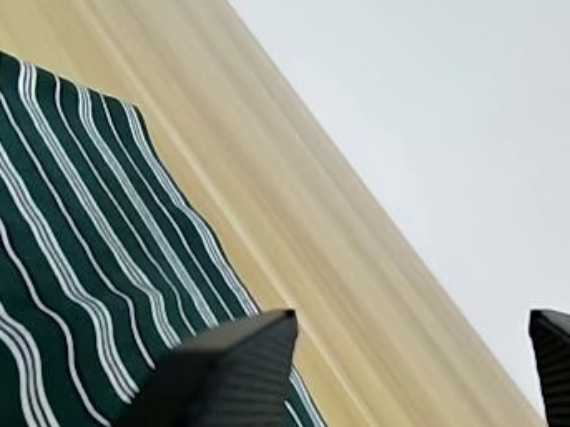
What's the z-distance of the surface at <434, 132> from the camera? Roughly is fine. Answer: 60 cm
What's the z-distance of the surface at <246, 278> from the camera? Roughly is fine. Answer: 33 cm
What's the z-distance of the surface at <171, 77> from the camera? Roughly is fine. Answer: 45 cm
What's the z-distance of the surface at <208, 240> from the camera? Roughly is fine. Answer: 32 cm
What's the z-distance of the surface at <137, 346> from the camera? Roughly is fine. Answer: 21 cm
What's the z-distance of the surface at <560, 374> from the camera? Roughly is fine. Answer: 7 cm
